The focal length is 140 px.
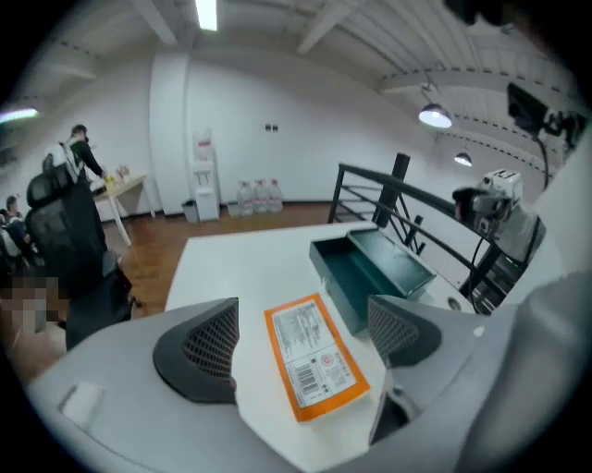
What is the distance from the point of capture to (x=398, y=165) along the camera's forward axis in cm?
136.7

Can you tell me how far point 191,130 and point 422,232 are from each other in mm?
2608

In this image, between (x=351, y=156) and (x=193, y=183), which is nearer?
(x=193, y=183)

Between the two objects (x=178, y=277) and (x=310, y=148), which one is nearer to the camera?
(x=178, y=277)

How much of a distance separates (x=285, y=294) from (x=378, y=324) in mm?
212

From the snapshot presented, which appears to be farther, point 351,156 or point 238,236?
point 351,156

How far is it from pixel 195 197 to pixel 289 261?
1.805m

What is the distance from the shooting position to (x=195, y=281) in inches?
10.04

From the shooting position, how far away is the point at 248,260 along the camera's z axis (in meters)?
0.326

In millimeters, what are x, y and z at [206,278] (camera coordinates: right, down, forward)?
(-197, 94, 267)

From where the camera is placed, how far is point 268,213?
213.1 centimetres

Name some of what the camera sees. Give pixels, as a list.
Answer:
- water dispenser (205, 185)
- office chair (75, 239)
- pack (313, 357)

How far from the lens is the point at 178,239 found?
4.336 feet

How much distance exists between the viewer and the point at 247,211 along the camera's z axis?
2.000m

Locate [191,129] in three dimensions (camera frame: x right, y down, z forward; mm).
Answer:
(-1384, -1385, 1297)

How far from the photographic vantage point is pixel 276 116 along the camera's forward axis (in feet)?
5.248

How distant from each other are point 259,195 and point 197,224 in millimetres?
965

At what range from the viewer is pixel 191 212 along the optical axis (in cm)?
156.5
